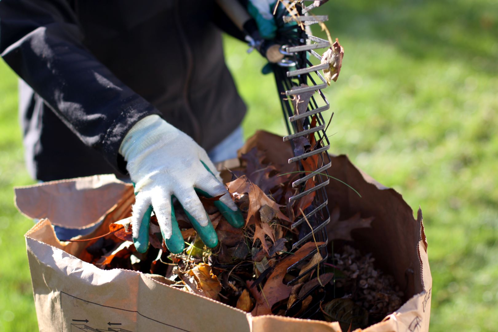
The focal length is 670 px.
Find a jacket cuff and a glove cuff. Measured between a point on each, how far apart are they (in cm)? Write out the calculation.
Jacket cuff: pixel (123, 130), depth ≈ 97.4 cm
Glove cuff: pixel (145, 136), depth ≈ 98.3 cm
Difference across the image ≈ 3.3 cm
Depth difference = 98.3 - 97.4 = 0.9 cm
Total distance = √(difference across the image² + depth difference²) = √(3.3² + 0.9²) = 3.4 cm
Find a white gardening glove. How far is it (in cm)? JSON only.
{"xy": [170, 179], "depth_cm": 94.8}
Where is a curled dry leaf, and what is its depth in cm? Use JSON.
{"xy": [277, 283], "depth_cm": 92.0}
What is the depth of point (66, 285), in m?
0.89
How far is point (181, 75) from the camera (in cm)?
128.3
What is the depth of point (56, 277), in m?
0.90
